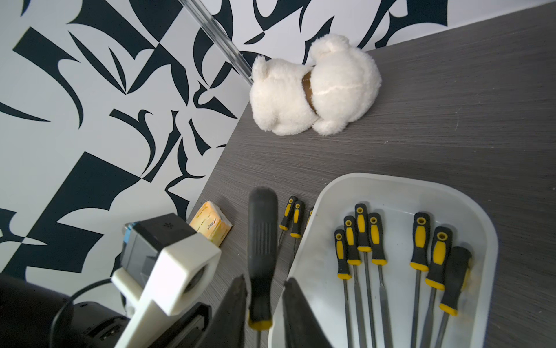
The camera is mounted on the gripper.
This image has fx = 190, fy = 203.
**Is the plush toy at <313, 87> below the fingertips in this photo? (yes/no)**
No.

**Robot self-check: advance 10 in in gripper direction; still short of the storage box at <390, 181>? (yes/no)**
No.

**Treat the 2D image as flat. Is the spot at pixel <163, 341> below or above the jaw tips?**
Below.

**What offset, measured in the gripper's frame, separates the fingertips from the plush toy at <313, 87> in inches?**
Right by 2.9 in; up by 2.6 in; forward by 11.5 in.

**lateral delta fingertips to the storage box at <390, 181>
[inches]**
Right by 5.5 in.

